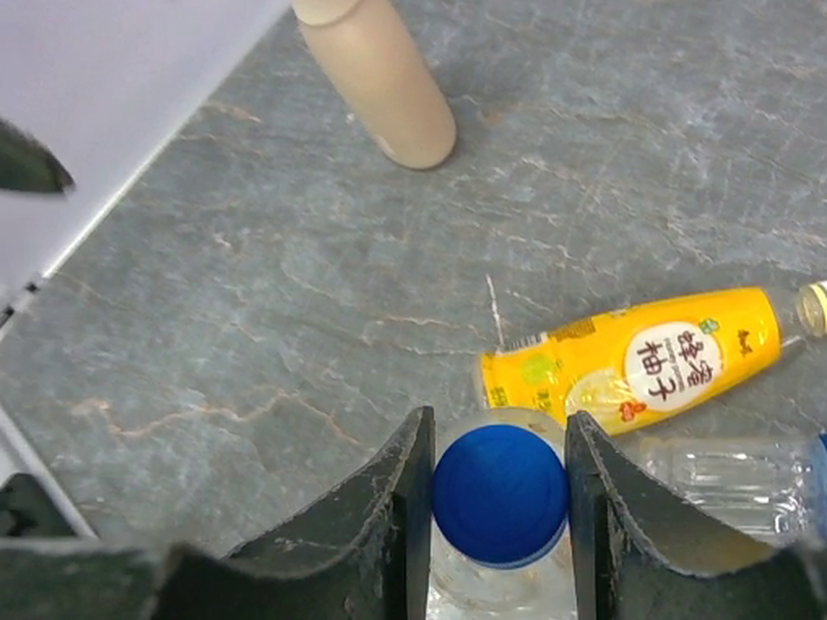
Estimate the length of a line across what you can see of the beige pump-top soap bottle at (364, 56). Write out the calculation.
True size: about 6.0 cm
Opposite edges: (330, 80), (407, 29)
Apparent size = sqrt((407 - 330)^2 + (80 - 29)^2) = 92 px
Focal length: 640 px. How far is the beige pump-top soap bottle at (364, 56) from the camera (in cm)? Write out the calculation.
Distance = focal length * true size / apparent size = 640 * 6.0 / 92 = 41.7 cm
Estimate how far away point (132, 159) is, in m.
0.60
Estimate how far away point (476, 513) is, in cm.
15.5
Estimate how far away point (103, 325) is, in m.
0.54
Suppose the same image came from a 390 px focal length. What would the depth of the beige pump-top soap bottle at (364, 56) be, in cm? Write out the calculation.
Distance = focal length * true size / apparent size = 390 * 6.0 / 92 = 25.4 cm
